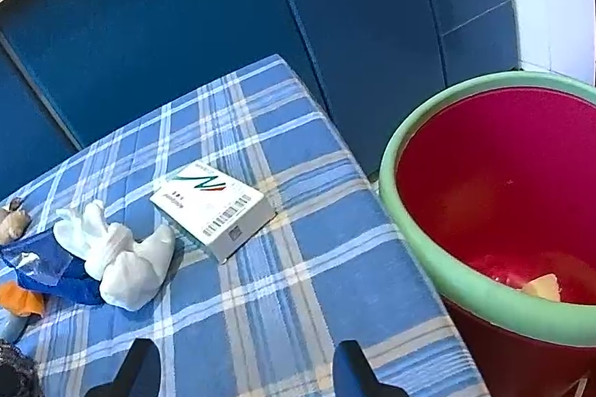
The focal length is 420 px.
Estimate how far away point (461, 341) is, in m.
0.17
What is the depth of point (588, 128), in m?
0.26
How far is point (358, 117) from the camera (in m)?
0.91
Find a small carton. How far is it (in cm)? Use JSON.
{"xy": [215, 207], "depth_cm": 27.4}
